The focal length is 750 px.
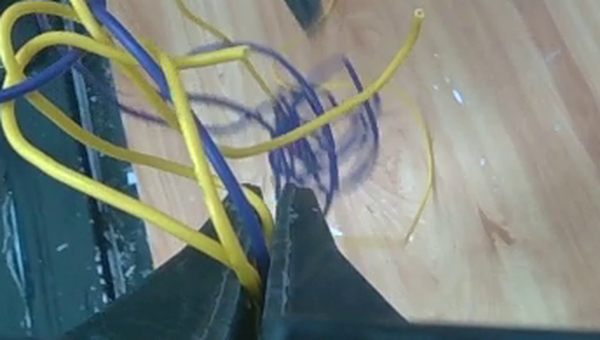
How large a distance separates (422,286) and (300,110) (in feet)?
0.407

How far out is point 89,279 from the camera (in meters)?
0.487

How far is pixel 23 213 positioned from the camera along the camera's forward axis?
52.0 centimetres

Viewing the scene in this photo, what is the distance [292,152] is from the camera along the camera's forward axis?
439mm

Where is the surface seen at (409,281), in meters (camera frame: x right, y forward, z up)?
(0.056, 0.394, -0.057)

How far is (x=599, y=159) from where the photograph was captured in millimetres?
362

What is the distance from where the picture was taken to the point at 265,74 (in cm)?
45.7

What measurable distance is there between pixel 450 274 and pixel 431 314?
23mm

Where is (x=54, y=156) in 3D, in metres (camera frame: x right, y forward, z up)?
(-0.171, 0.520, 0.010)

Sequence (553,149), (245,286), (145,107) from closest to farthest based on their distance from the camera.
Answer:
(245,286), (553,149), (145,107)

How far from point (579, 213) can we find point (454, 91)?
0.296 ft

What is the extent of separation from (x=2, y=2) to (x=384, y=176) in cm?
33.8

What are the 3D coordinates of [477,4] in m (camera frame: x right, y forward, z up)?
(0.096, 0.403, 0.091)

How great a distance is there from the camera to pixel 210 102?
472 millimetres

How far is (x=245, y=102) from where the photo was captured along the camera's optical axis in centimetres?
46.1

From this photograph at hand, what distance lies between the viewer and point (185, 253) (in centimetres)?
10.7

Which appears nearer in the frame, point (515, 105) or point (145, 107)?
point (515, 105)

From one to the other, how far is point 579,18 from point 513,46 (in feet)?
0.116

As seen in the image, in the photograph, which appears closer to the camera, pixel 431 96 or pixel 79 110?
pixel 431 96

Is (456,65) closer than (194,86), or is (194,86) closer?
(456,65)

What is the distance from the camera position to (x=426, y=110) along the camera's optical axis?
0.406 meters

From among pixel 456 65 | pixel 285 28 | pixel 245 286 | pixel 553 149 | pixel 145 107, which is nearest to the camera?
pixel 245 286

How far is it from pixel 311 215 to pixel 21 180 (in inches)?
17.65
